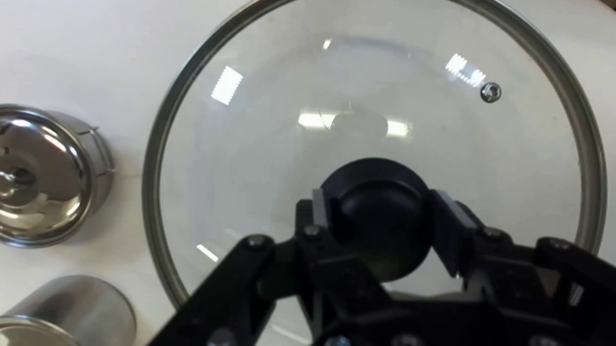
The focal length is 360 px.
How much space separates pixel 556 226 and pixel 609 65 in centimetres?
12.5

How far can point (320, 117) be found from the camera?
0.27 metres

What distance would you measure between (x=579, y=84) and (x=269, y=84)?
18.4 cm

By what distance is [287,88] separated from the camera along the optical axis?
0.26 m

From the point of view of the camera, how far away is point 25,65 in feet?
0.88

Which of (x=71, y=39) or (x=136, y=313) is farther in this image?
(x=136, y=313)

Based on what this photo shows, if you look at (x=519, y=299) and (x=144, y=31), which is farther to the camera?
(x=144, y=31)

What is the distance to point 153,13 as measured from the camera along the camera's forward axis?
0.26m

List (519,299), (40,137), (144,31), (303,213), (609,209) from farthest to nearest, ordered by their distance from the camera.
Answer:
(609,209)
(144,31)
(40,137)
(303,213)
(519,299)

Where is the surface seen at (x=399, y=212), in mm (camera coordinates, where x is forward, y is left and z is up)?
(152, -38, -17)

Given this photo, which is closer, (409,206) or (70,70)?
(409,206)

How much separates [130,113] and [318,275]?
23.2cm

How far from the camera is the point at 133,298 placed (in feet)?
0.99

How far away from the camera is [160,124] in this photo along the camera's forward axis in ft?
0.68

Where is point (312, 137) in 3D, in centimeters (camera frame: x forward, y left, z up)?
(27.3, -0.3, 2.7)

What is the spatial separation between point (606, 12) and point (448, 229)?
0.788 feet

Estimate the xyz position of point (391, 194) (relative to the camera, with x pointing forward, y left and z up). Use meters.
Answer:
(0.152, -0.035, -0.009)

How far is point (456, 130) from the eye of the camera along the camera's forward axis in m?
0.27

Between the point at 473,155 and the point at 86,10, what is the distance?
301mm

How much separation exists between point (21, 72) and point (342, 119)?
0.24 metres

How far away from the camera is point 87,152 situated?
0.24m

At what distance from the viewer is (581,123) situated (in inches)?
7.61

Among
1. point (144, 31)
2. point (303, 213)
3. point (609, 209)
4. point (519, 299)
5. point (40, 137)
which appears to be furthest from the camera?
point (609, 209)
